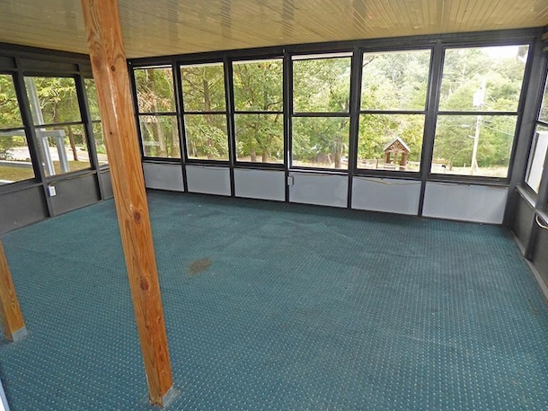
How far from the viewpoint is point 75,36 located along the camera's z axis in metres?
3.94

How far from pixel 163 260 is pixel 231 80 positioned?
315 centimetres

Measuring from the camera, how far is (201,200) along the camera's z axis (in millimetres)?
5919

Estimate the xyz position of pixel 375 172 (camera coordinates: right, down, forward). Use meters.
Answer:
(1.44, -0.47, 5.00)

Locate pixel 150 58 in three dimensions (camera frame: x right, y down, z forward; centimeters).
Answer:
(-211, -252, 596)

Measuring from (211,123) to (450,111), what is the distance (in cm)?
357

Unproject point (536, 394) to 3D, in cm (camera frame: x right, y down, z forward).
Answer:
(148, 106, 198)

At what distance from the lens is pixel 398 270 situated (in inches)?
134

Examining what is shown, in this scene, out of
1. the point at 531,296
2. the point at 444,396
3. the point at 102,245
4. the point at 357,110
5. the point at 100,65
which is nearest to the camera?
the point at 100,65

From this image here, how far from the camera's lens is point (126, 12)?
2.91 meters

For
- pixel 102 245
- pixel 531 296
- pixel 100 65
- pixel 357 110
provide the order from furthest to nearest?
pixel 357 110 → pixel 102 245 → pixel 531 296 → pixel 100 65

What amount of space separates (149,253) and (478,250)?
138 inches

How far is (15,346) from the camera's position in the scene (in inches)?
95.5

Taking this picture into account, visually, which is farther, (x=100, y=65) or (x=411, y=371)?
(x=411, y=371)

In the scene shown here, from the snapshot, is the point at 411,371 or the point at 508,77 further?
the point at 508,77

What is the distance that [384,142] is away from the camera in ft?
16.1

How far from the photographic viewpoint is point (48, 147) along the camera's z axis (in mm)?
5107

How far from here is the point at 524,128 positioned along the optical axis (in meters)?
4.13

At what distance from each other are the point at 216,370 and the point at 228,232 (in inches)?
92.7

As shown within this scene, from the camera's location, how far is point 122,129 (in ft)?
5.01

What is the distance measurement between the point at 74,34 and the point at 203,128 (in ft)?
7.90

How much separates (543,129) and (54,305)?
512 cm

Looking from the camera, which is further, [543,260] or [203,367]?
[543,260]
